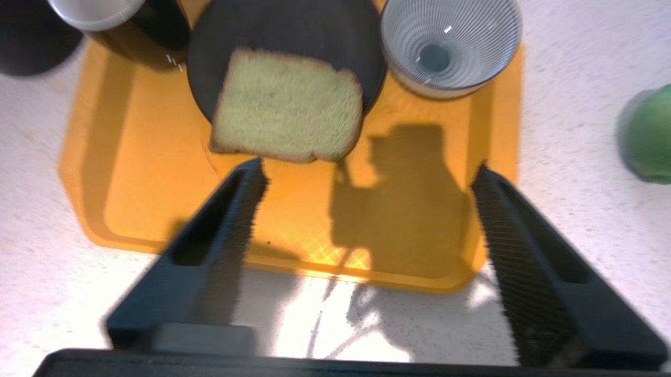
Q1. The lime near 647,136 is how far from the camera? Report lengths in millimeters. Roughly is fine.
A1. 280mm.

Q2. What's the depth to the surface at 287,162? Report lengths in millimeters. Roughly is fine.
A2. 331mm.

Q3. So which is further, the surface at 98,31 or the surface at 466,65?
A3. The surface at 466,65.

Q4. How much distance separates the camera from the surface at 57,193? Report lengths in millimeters. Roughly is fine.
A4. 344mm.

Q5. depth of the surface at 129,158
Report lengths in millimeters. Roughly is fine.
A5. 346mm.

Q6. how far away is the surface at 20,353 from the camera in this shot
Report lengths in millimeters. Roughly is fine.
A6. 323mm.

Q7. What is the distance between the camera and the surface at 507,351? Report lengths in millimeters. Roughly is fine.
A7. 303mm.

